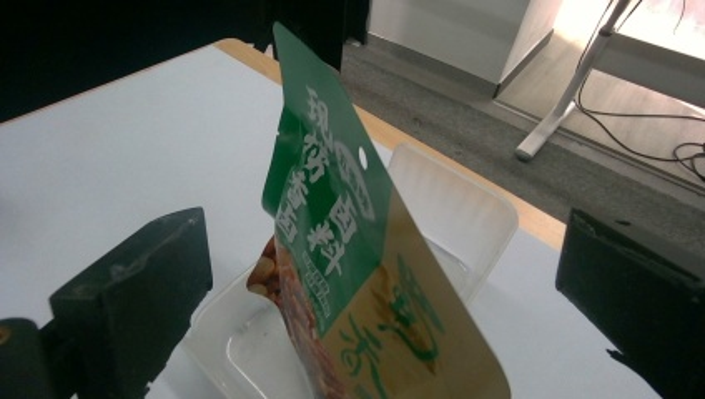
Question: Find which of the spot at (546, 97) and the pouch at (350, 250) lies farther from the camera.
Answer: Comparing how far the spot at (546, 97) and the pouch at (350, 250) are from the camera, the farther is the spot at (546, 97).

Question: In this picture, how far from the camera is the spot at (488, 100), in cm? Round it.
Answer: The range from the camera to the spot at (488, 100) is 165 centimeters.

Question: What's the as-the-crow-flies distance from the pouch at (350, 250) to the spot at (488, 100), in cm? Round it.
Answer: The spot at (488, 100) lies at a distance from the pouch at (350, 250) of about 168 centimeters.

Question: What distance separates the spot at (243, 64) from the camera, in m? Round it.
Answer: The spot at (243, 64) has a depth from the camera of 0.59 meters.

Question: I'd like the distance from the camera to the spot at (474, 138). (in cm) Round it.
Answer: The depth of the spot at (474, 138) is 148 centimeters.

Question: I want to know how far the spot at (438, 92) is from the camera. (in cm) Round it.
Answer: The camera is separated from the spot at (438, 92) by 167 centimeters.

